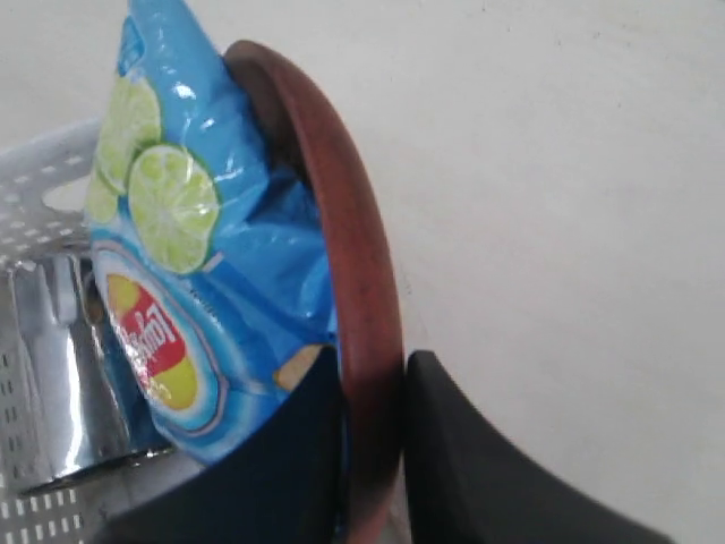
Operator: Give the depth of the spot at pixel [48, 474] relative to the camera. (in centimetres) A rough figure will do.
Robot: 19 centimetres
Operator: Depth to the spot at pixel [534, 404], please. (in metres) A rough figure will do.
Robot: 0.24 metres
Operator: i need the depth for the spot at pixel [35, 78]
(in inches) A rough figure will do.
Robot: 12 inches
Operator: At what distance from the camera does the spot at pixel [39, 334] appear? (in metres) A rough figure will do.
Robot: 0.20 metres
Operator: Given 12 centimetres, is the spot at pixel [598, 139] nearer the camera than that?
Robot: no
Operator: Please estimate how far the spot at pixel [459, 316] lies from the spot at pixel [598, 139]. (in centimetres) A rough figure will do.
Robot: 11 centimetres
